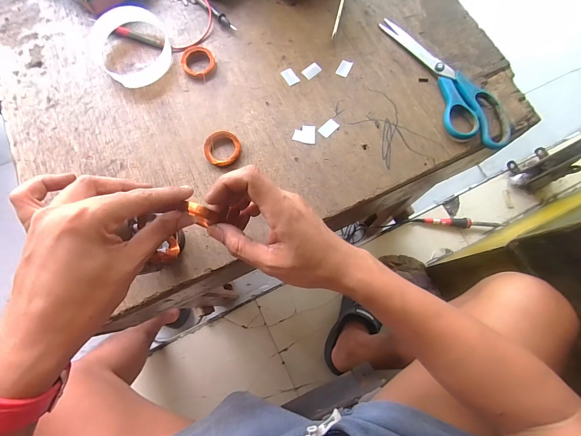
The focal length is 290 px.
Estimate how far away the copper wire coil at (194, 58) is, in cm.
38.9
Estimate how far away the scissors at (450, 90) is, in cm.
38.0
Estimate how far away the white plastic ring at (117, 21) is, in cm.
37.7
